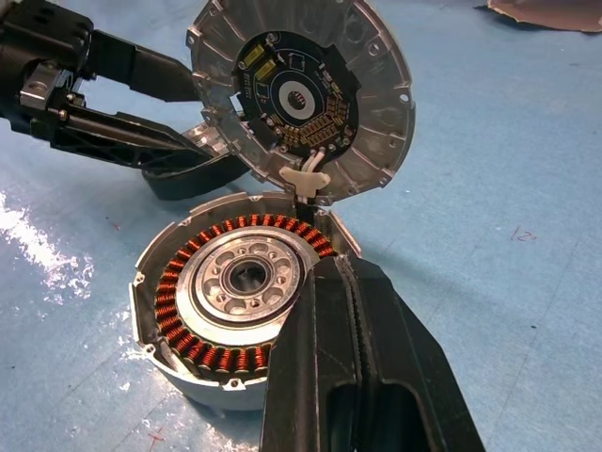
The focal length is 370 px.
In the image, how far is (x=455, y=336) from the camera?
0.163 m

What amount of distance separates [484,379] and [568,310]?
0.054 meters

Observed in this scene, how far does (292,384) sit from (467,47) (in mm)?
388

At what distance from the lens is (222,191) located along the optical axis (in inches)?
9.91

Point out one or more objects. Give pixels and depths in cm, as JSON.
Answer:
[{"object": "lid", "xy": [302, 98], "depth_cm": 14.6}]

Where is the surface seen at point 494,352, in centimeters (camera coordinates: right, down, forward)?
(8.3, 5.3, 15.6)

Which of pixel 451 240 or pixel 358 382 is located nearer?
pixel 358 382

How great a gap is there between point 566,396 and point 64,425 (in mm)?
202

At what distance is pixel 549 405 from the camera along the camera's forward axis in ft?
0.463

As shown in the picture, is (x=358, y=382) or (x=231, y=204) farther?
(x=231, y=204)

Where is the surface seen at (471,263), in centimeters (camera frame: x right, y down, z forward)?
(8.8, 1.9, 18.8)

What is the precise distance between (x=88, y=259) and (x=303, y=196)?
0.442 ft

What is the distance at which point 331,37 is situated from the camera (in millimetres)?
120

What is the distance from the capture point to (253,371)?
0.432ft

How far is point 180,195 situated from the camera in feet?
0.736

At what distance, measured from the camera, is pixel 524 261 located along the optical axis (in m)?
0.185

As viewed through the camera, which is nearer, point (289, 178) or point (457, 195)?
point (289, 178)

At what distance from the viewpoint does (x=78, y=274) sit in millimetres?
209
